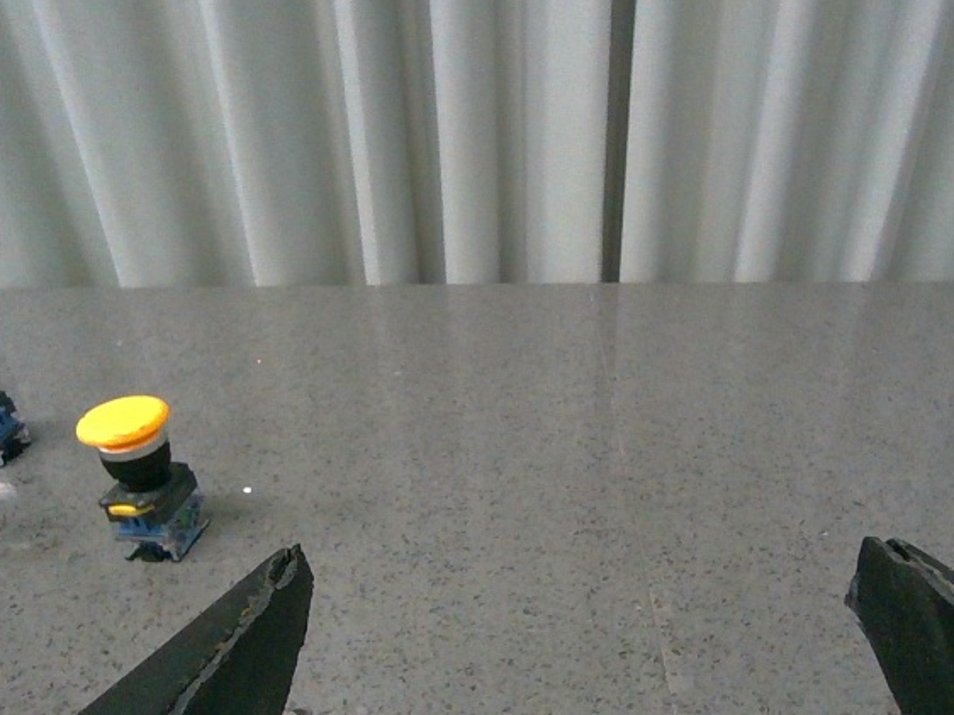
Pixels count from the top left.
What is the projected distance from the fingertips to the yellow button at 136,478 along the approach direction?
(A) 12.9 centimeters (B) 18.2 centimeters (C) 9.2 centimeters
B
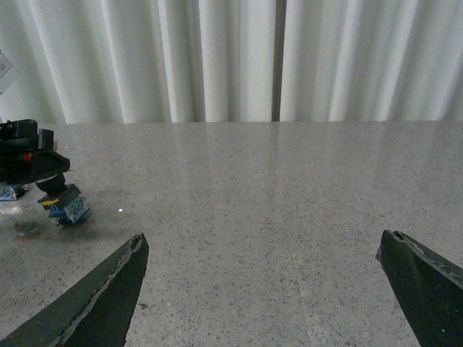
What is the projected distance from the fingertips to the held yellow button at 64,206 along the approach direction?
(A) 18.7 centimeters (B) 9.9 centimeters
A
